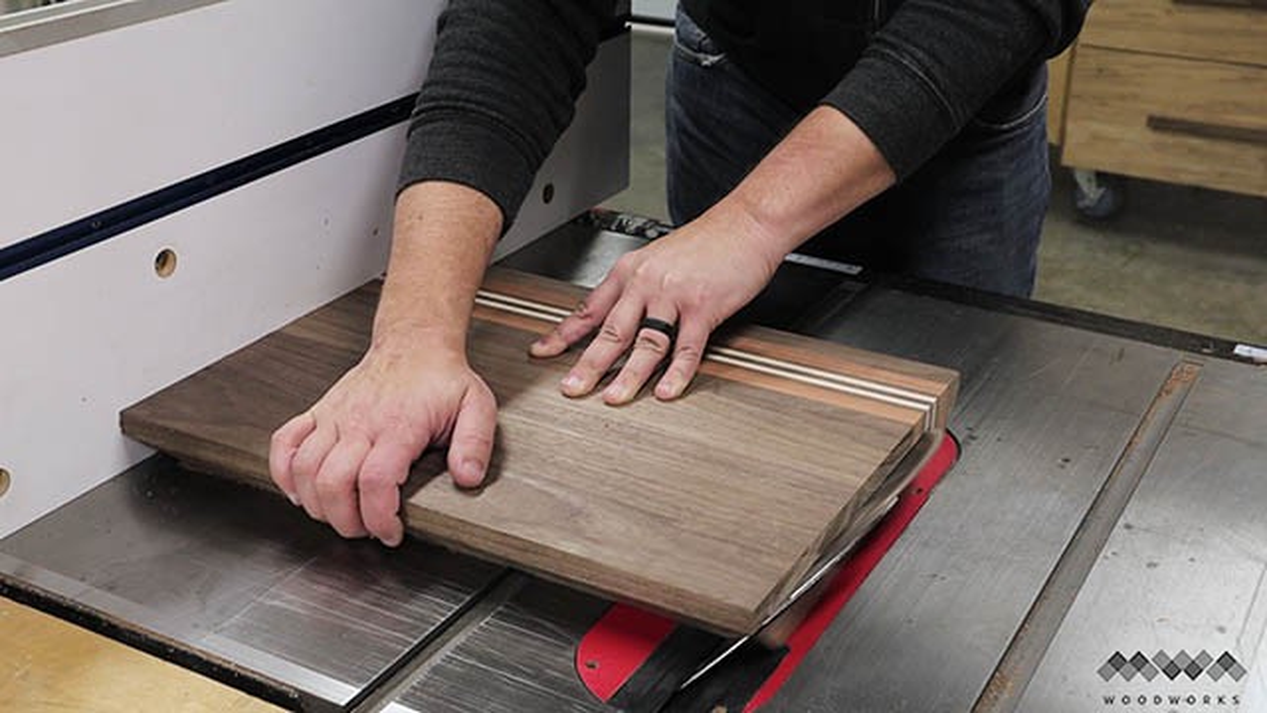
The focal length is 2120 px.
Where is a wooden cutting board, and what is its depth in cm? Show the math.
Pixel: (596, 460)
Endpoints: (133, 407), (881, 478)
Size in the image = sqrt((881 - 133)^2 + (478 - 407)^2) = 751 px
Real size: about 48.0 cm
Depth = focal length * real size / size in the image = 2120 * 48.0 / 751 = 135.5 cm
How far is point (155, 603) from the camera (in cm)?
131.0
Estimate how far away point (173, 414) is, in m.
1.420
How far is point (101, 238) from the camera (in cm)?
137.7
